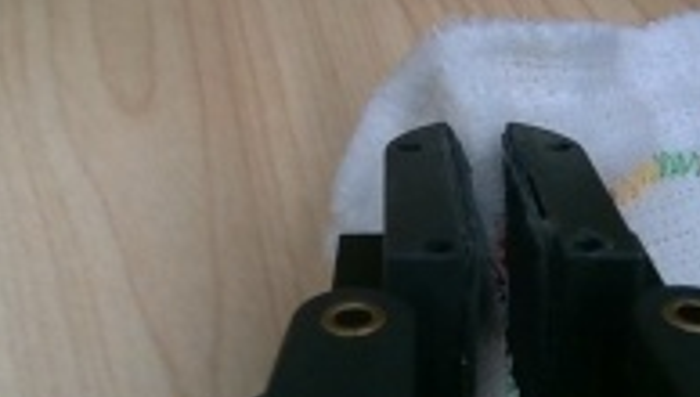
the spot at pixel (506,5) range from camera: 14 cm
the spot at pixel (135,384) z-depth: 11 cm
farther from lens, the spot at pixel (644,337) or the spot at pixel (373,102): the spot at pixel (373,102)
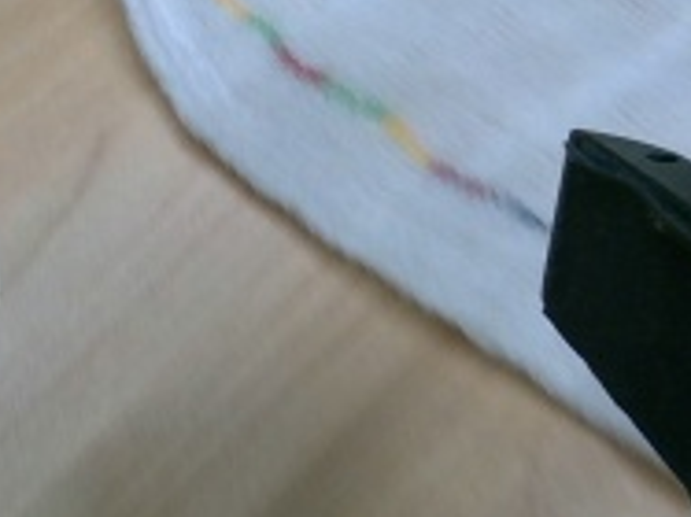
the spot at pixel (530,334) range from camera: 15 cm
the spot at pixel (160,197) z-depth: 15 cm
farther from lens, the spot at pixel (101,356) or the spot at pixel (116,112): the spot at pixel (116,112)
